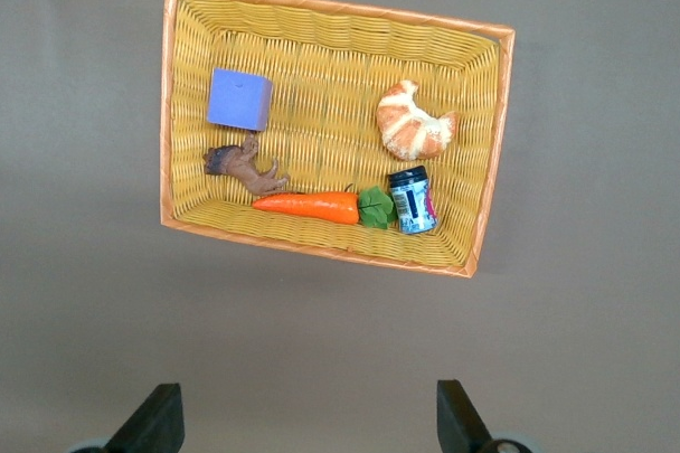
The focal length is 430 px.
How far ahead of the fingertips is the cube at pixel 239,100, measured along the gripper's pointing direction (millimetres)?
366 mm
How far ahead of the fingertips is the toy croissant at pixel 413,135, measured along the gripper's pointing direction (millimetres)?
366 mm
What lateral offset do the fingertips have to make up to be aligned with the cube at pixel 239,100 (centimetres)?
10.4 cm to the left
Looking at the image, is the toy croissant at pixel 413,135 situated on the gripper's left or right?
right
